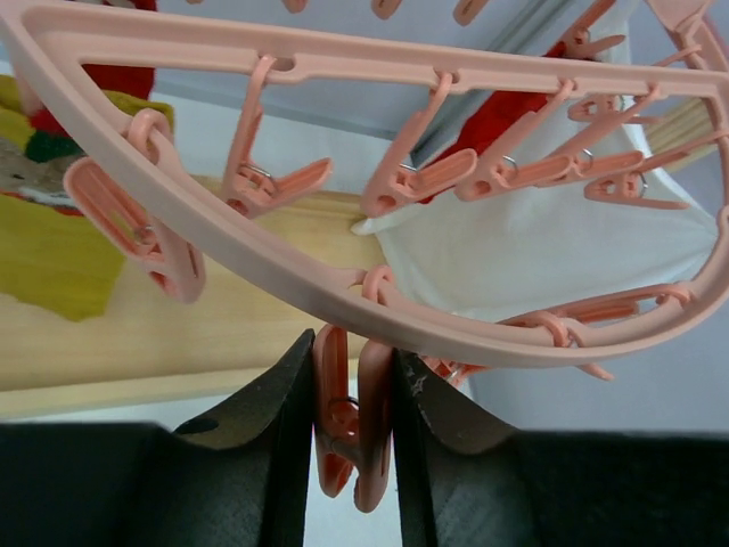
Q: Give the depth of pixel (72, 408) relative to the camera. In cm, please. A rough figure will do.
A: approximately 38 centimeters
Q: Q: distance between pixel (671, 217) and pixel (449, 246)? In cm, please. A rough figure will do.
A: approximately 25 centimeters
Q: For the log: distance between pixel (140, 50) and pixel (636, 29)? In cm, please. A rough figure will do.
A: approximately 54 centimeters
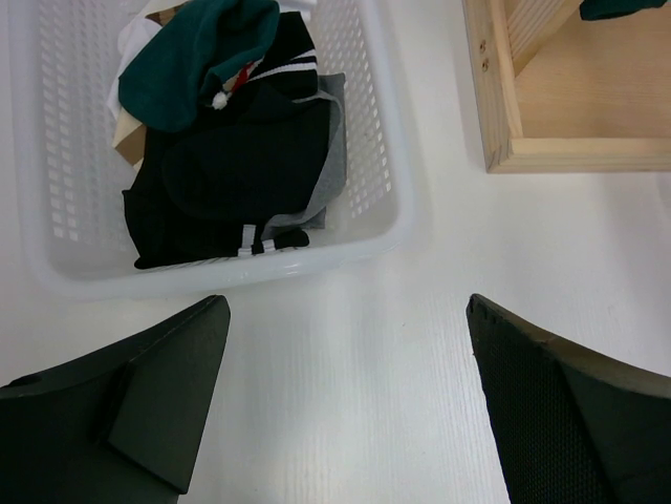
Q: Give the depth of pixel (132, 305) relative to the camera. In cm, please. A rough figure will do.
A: approximately 36 centimeters
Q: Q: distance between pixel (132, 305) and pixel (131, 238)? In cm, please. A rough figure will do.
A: approximately 6 centimeters
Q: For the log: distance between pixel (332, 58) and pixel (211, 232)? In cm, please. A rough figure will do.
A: approximately 20 centimeters
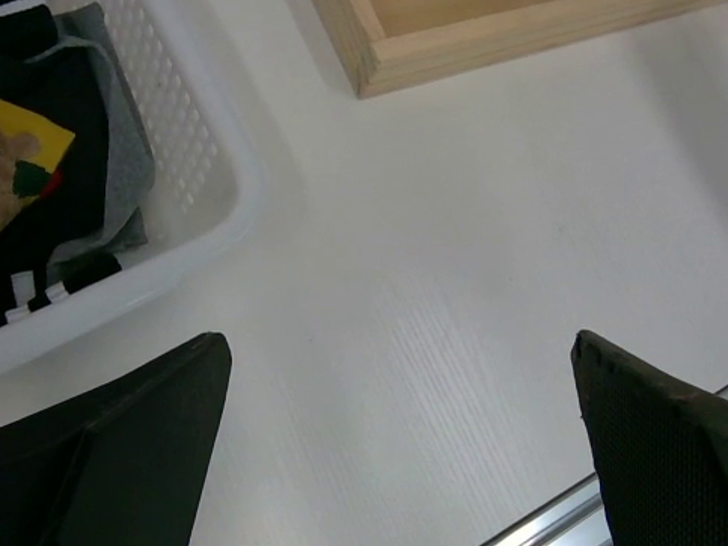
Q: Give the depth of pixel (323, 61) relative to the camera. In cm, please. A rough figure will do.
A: approximately 43 centimeters
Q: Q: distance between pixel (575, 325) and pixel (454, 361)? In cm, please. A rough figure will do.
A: approximately 10 centimeters
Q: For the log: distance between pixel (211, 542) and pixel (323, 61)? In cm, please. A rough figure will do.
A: approximately 33 centimeters
